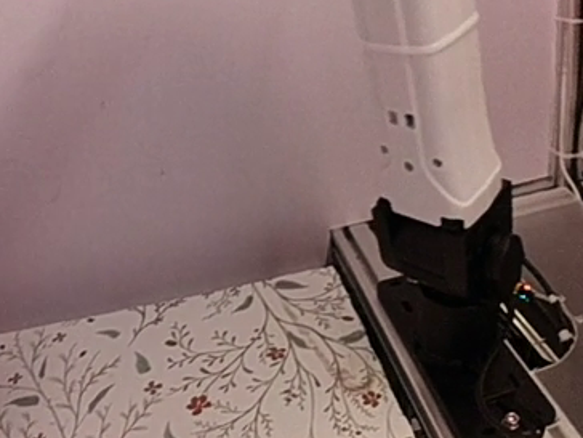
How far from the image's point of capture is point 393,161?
290mm

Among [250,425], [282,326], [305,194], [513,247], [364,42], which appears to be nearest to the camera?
[364,42]

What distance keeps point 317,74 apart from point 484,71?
18.1 cm

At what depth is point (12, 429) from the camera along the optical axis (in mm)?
384

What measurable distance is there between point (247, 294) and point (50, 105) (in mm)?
257

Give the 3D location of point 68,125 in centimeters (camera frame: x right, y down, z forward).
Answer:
(-20.9, -8.6, 47.6)

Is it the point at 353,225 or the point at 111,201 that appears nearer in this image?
the point at 111,201

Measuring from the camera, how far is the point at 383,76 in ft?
0.85

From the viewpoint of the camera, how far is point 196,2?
1.486 ft

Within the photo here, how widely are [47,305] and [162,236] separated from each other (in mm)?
154

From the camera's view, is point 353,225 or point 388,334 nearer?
point 388,334

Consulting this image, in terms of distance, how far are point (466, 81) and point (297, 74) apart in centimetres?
27.3

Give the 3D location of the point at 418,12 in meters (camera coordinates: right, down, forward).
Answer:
(0.056, -0.091, 0.224)

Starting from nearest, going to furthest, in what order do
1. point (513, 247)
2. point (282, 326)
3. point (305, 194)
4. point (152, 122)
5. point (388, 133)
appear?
point (388, 133) < point (513, 247) < point (282, 326) < point (152, 122) < point (305, 194)

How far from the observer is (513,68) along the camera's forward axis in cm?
53.8

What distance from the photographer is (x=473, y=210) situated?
284 millimetres

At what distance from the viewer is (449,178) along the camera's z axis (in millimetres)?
274

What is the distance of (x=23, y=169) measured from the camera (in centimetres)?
48.4

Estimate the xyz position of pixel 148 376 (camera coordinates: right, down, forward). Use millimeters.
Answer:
(-119, 130, 429)

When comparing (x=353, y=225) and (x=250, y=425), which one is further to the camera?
(x=353, y=225)

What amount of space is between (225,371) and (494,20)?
1.397 feet

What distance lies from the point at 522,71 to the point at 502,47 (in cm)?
4.0

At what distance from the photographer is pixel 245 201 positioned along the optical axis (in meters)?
0.55
